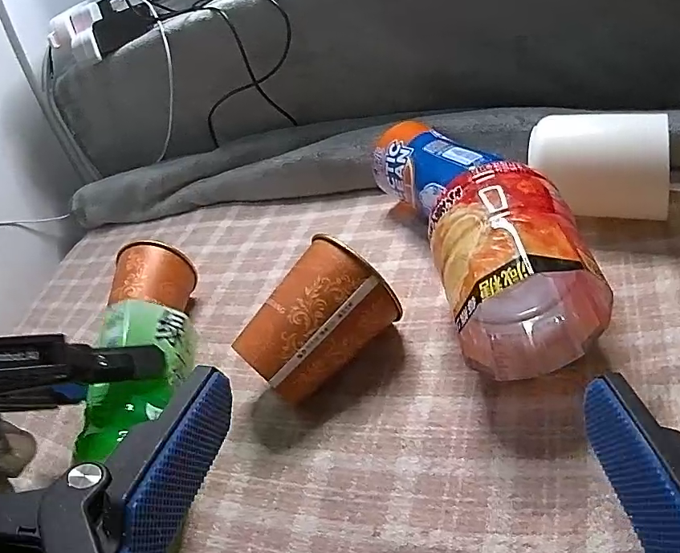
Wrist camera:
How far away does the tipped chip canister at (514, 273) sit from the point where this was shot, in mm? Leave out the unit.
203
500 mm — is the point at (576, 460) closer than that to the camera? (yes/no)
yes
Work out whether the plaid-covered bed at (482, 498) or the point at (618, 291) is the more distant one.
point at (618, 291)
In this picture, how far from the camera is the point at (449, 415), in mm? Leave out the unit.
249
From where this photo was taken, how far away is the point at (47, 153), in mm? Leave out the unit.
608
I'm wondering how far the plaid-covered bed at (482, 498) is from the point at (618, 291). (in mm) Leave out the unit.
150
